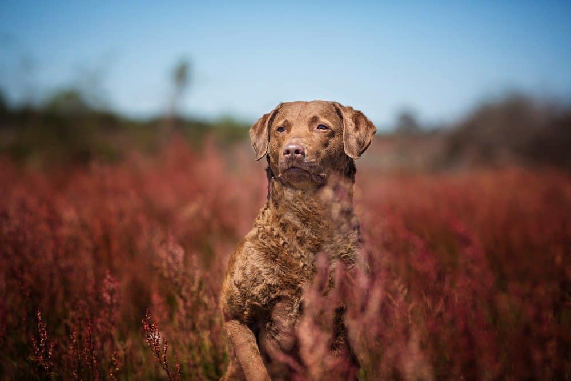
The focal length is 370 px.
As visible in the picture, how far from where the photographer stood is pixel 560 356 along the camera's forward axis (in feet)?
5.99

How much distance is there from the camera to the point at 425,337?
1833mm

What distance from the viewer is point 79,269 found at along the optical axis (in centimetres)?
305

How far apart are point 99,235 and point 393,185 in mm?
8161

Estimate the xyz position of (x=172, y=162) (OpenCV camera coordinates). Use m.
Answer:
(-3.00, -0.74, 9.88)

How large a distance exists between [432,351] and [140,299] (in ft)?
8.26

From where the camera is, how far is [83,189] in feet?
23.5

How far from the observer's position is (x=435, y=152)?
19.3 metres

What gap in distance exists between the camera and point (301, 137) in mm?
1972

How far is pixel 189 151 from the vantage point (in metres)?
10.2

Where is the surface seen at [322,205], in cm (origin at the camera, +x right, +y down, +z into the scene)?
(18, 8, 187)

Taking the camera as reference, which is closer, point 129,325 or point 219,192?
point 129,325

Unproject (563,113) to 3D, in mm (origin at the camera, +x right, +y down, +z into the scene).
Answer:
(10719, -2946, 14383)

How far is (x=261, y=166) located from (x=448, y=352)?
9.09 m

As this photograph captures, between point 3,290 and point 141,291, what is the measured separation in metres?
1.04

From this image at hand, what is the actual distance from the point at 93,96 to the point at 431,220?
14720 millimetres

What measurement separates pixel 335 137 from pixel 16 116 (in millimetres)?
17138

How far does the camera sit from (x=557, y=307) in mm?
2256

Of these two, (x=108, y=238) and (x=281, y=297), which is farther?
(x=108, y=238)

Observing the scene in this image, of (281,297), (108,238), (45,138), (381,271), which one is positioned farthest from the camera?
(45,138)

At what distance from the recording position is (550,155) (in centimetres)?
1422

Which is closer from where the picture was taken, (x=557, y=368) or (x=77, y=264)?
(x=557, y=368)

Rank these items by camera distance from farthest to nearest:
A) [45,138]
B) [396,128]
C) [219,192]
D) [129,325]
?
1. [396,128]
2. [45,138]
3. [219,192]
4. [129,325]
